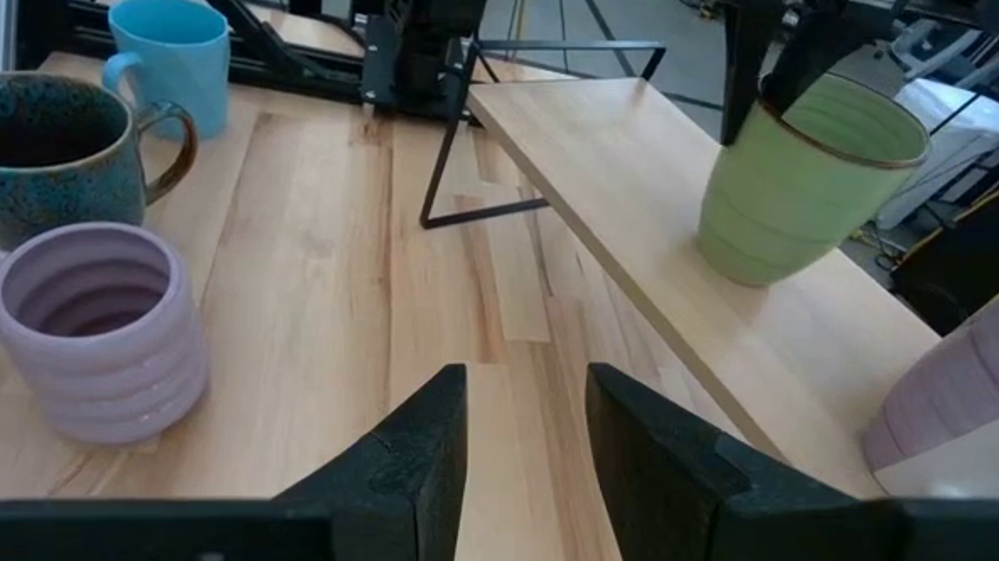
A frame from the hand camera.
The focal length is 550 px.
Q1. Along the camera's axes (x right, y down, z forward), how many mm is the handle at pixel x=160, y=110 from the gripper's fingertips in x, in y, and in z? Make each value positive if it lies on that axis's positive side of the fingertips.
A1. (-229, -141, 260)

